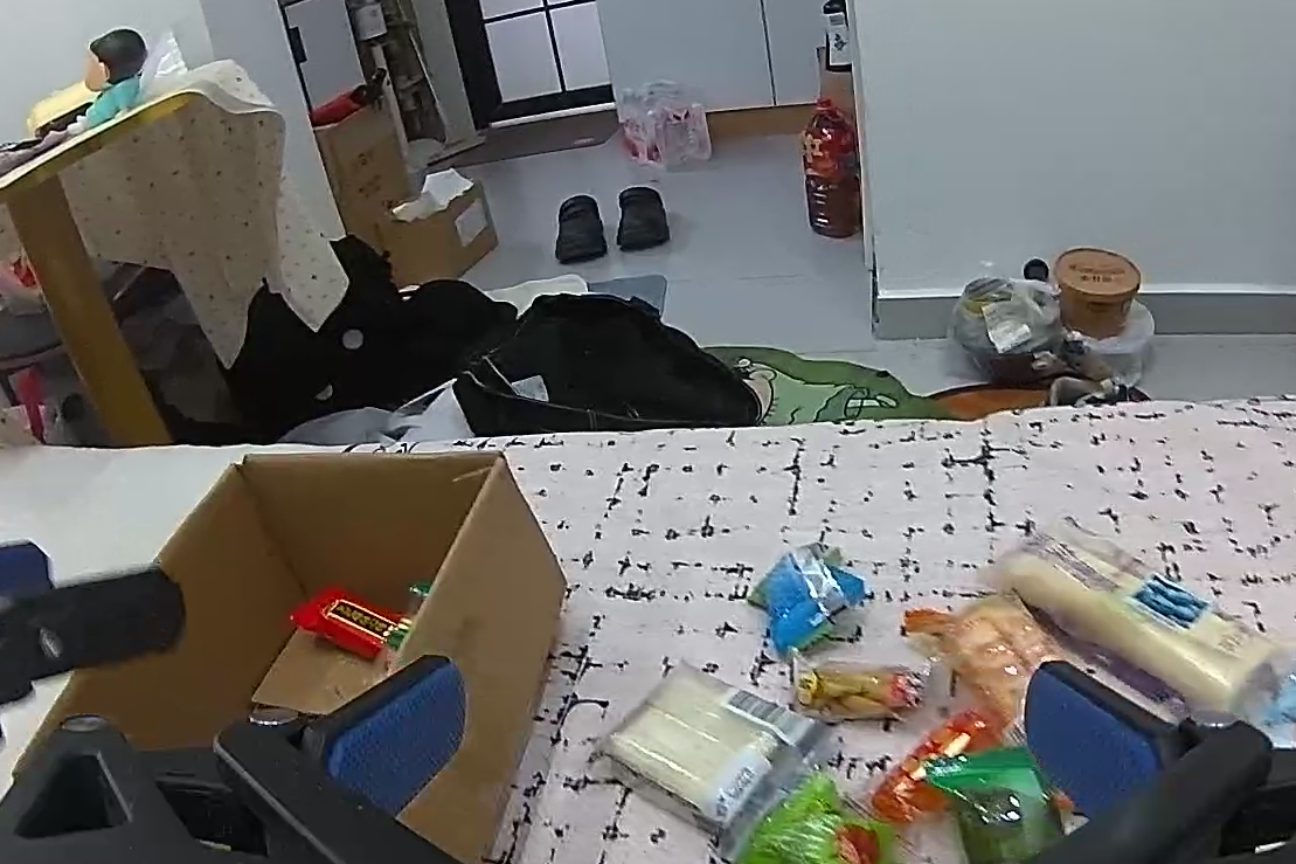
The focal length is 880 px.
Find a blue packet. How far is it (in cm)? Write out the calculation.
Location: (810, 594)
Endpoints: (763, 614), (861, 576)
Size in the image = sqrt((861 - 763)**2 + (614 - 576)**2) = 105 px
Physical size ~ 4.5 cm
Depth = focal length * physical size / size in the image = 880 * 4.5 / 105 = 37.7 cm
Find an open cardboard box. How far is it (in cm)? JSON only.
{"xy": [498, 574], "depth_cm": 32.6}
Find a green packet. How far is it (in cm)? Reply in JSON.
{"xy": [819, 843], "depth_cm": 26.4}
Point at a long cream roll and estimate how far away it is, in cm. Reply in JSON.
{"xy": [1129, 621], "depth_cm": 31.0}
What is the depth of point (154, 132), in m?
0.961
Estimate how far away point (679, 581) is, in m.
0.421
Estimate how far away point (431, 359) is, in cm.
139.5
